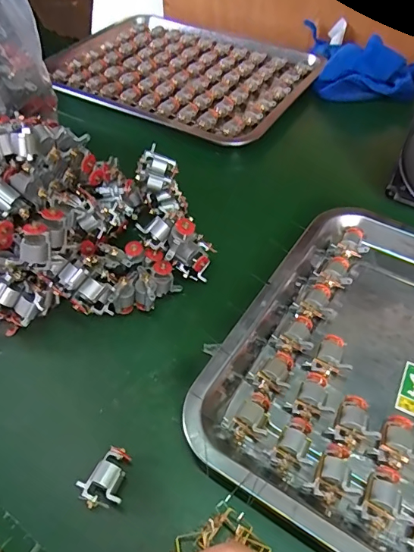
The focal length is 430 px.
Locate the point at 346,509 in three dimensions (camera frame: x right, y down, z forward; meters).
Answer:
(0.083, 0.139, 0.258)

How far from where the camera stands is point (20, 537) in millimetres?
245

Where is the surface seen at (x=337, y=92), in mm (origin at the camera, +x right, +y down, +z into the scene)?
(168, -235, 555)

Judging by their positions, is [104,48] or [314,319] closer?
[314,319]

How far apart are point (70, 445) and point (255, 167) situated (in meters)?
0.34

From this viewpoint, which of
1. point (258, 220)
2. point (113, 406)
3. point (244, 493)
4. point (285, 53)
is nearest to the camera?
point (244, 493)

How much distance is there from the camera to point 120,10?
92.0 centimetres

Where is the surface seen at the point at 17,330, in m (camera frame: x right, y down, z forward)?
(-0.147, 0.042, 0.336)

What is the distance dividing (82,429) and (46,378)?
0.169 feet

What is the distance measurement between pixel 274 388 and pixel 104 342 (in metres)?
0.13

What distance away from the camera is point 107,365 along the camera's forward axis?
12.48 inches

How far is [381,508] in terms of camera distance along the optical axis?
23.8 centimetres

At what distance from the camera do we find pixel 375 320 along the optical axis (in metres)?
0.34

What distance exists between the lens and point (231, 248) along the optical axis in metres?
0.38

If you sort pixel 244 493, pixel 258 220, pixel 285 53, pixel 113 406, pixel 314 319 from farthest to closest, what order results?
pixel 285 53 > pixel 258 220 > pixel 314 319 > pixel 113 406 > pixel 244 493

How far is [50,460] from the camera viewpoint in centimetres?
27.2

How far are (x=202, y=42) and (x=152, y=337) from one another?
0.51 meters

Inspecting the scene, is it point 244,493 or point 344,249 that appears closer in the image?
point 244,493

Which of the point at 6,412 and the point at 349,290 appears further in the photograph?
the point at 349,290

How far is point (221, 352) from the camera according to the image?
11.97 inches

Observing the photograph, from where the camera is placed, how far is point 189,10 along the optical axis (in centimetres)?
70.3

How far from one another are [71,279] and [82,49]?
470 millimetres

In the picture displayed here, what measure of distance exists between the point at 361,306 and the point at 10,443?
10.66 inches
